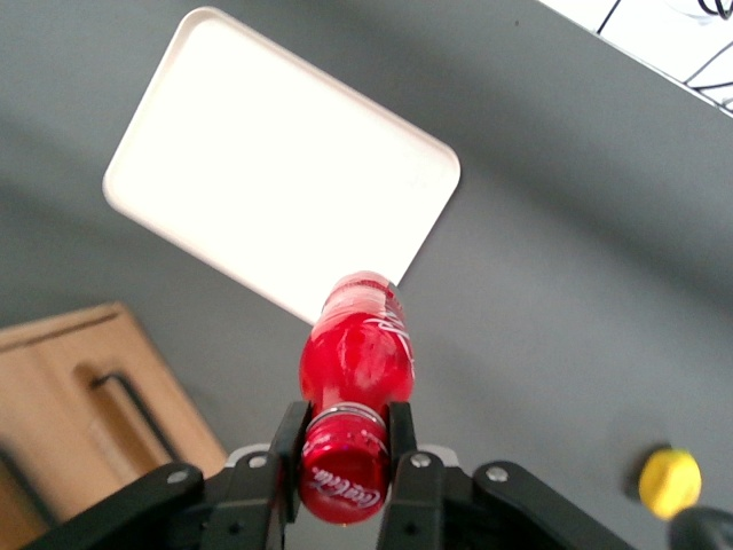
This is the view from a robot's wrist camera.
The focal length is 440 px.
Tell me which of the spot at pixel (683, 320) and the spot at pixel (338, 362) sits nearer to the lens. The spot at pixel (338, 362), I think.
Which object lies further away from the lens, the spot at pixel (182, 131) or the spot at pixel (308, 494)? The spot at pixel (182, 131), I'd say.
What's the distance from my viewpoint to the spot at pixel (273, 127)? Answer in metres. Maybe 0.537 metres.
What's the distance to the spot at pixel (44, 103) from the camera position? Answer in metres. Roughly 0.541 metres from the viewpoint.
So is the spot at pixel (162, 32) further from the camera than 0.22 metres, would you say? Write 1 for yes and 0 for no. 1
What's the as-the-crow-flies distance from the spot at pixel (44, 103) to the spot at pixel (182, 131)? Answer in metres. My estimate is 0.177 metres.
